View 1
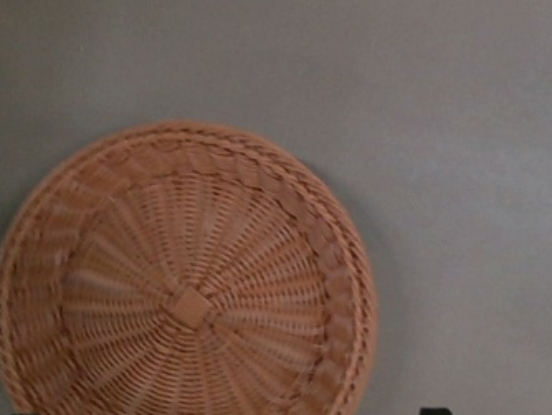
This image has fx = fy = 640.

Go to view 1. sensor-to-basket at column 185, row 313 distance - 53.4 cm
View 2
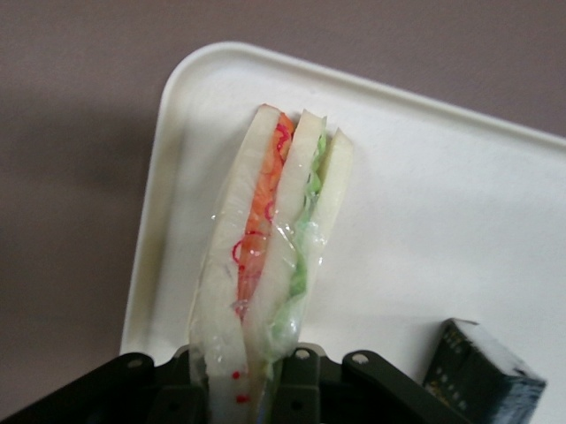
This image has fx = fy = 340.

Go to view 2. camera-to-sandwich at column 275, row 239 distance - 12.3 cm
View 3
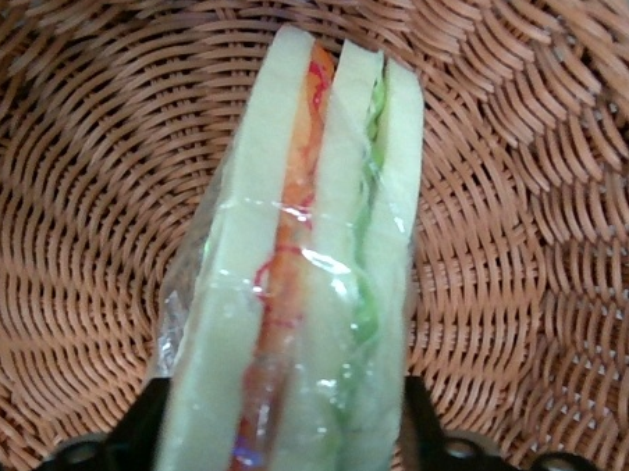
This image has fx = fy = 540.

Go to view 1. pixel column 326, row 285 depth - 51.3 cm
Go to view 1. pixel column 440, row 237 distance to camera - 52.1 cm
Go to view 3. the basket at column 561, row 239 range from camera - 17.9 cm
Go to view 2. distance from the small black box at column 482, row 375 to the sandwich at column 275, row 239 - 14.3 cm
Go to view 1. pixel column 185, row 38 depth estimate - 53.9 cm
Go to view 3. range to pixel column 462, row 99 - 18.0 cm
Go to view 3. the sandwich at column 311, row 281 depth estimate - 11.6 cm
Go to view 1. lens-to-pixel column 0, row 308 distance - 50.5 cm
